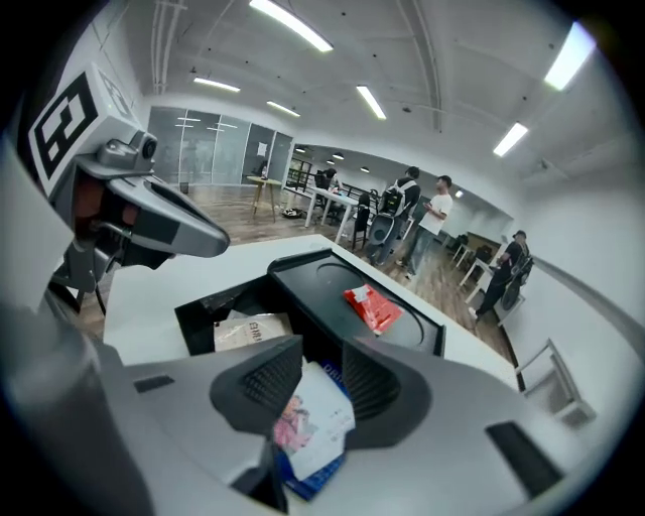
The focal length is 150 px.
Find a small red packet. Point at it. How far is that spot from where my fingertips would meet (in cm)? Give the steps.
Where the fingertips would meet: at (314, 332), depth ≈ 10.7 cm
Small red packet: at (377, 310), depth ≈ 18.0 cm
Forward = object depth - fingertip depth = 18.0 - 10.7 = 7.3 cm
Right of the fingertips ≈ 7.4 cm
Down from the fingertips ≈ 0.9 cm
Distance = sqrt(forward^2 + right^2 + down^2) = sqrt(7.3^2 + 7.4^2 + 0.9^2) = 10.4 cm
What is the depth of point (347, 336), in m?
0.147
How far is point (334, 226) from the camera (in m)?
3.337
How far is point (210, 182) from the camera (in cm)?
374.0
